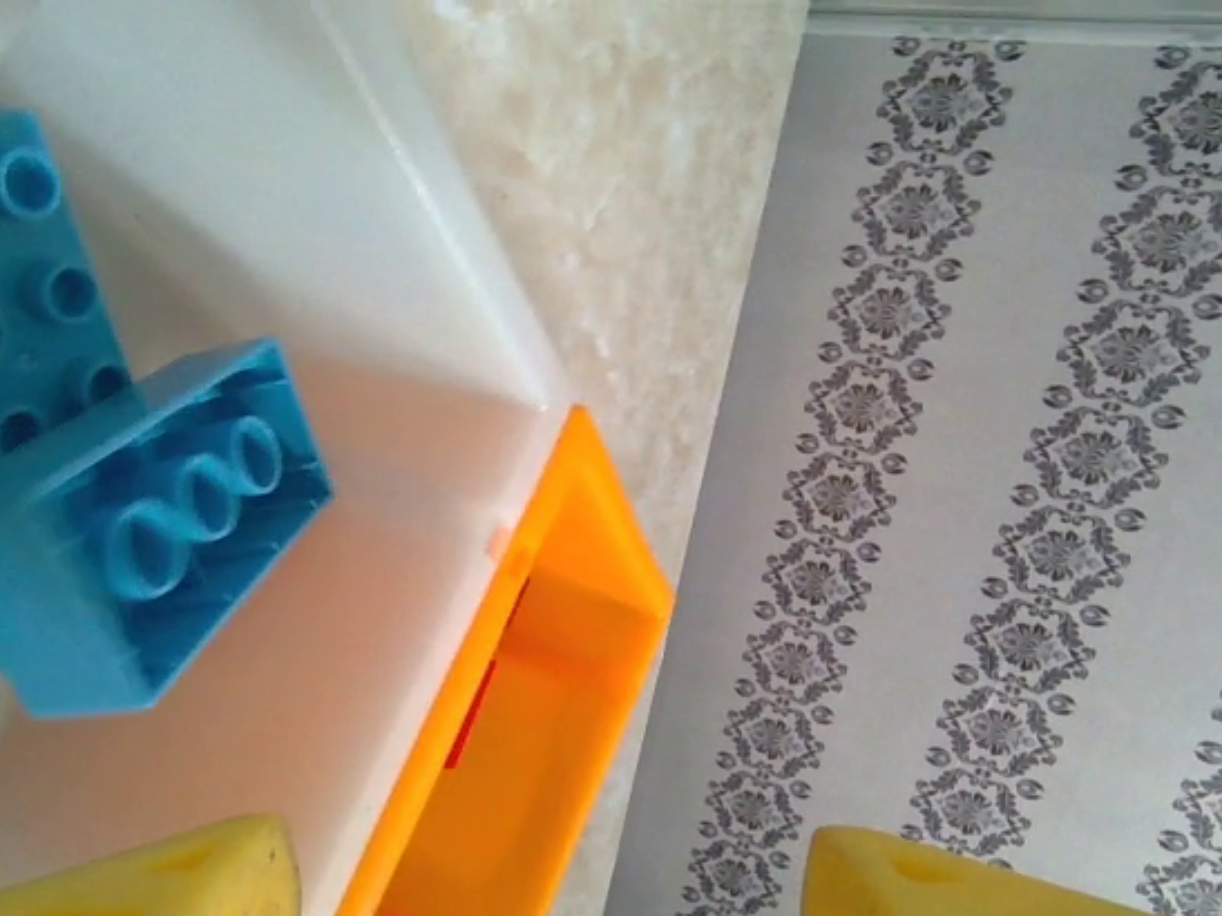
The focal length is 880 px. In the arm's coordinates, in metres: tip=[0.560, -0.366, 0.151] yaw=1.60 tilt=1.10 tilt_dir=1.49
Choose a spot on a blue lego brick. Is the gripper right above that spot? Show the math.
Blue lego brick: at (110, 541)
Spot straight below the gripper: (115, 673)
Gap right in the picture ≈ 0.005 m
Gap up in the picture ≈ 0.020 m
Picture right, in the arm's axes = (cos(yaw), sin(yaw)) = (cos(1.60), sin(1.60)) = (-0.029, 1.000)
Picture up, in the arm's axes = (-sin(yaw), cos(yaw)) = (-1.000, -0.029)
Move = gap right × picture right + gap up × picture up = 0.005 × (-0.029, 1.000) + 0.020 × (-1.000, -0.029) = (-0.020, 0.004) m
Goal = tip + move = (0.560, -0.366) + (-0.020, 0.004) = (0.540, -0.362) m
Distance to move = √((-0.020)² + 0.004²) = 0.02040 m
Lined up (within 0.02 m)? 0.02040 ≥ 0.02, so no
